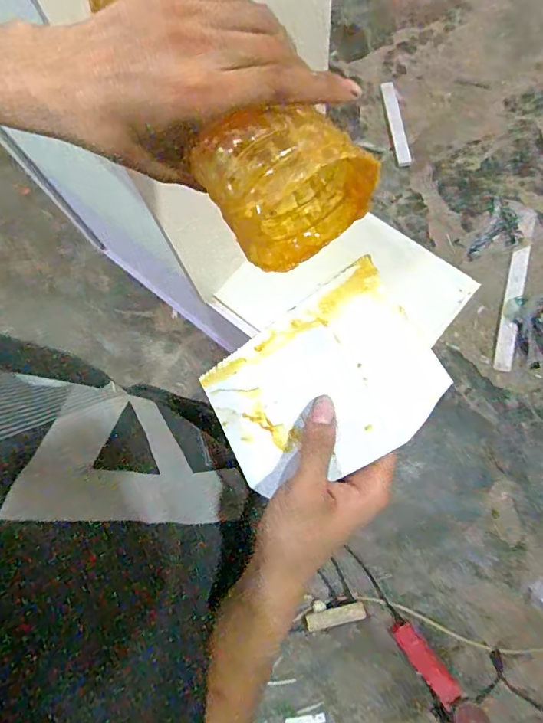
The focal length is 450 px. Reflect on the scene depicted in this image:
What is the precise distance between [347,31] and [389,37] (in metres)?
0.160

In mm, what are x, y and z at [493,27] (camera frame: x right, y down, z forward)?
(876, -1321, 1794)

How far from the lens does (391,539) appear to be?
1313mm

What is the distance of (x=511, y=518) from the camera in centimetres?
130.6

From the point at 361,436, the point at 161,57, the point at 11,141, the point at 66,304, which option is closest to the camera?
the point at 161,57

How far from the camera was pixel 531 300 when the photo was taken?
1.499m

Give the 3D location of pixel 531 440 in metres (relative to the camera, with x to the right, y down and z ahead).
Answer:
(0.783, 0.237, 1.372)

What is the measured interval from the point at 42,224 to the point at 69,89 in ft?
5.002

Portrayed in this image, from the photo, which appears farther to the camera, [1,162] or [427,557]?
[1,162]

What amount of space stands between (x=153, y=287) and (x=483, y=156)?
1.254 m

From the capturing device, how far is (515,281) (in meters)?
1.516

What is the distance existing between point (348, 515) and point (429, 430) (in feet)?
3.986

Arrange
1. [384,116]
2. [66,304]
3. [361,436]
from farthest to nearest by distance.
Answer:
1. [384,116]
2. [66,304]
3. [361,436]

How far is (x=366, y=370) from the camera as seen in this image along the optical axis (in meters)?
0.292

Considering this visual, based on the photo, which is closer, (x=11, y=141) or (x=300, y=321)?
(x=300, y=321)

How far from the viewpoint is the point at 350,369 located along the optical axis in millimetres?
297

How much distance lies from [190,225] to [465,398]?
970mm

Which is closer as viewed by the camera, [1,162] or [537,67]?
[1,162]

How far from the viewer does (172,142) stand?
0.797ft

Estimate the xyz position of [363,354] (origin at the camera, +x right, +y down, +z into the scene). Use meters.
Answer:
(0.059, -0.005, 0.294)

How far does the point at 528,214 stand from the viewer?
158.0cm

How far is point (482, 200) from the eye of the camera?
158.3cm

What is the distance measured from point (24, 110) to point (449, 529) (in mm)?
1378
